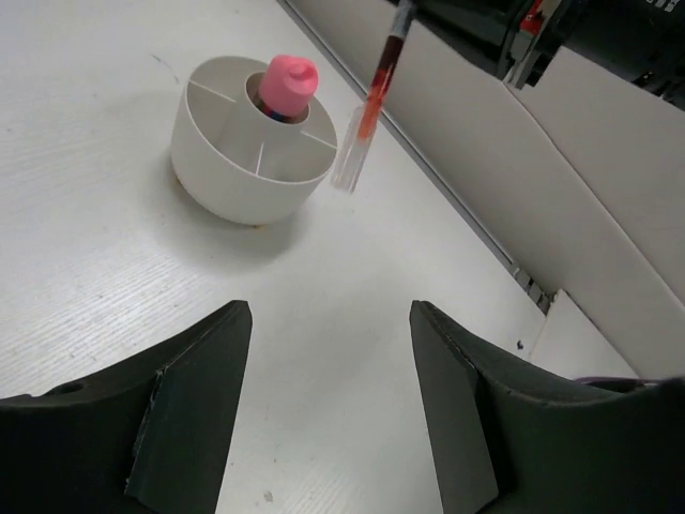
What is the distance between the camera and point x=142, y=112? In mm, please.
427 mm
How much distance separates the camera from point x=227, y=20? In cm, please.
56.4 cm
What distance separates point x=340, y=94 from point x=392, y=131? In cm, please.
10.3 cm
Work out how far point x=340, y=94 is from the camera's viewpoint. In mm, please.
622 mm
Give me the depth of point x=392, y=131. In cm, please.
67.1 cm
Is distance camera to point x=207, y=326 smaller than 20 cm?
Yep
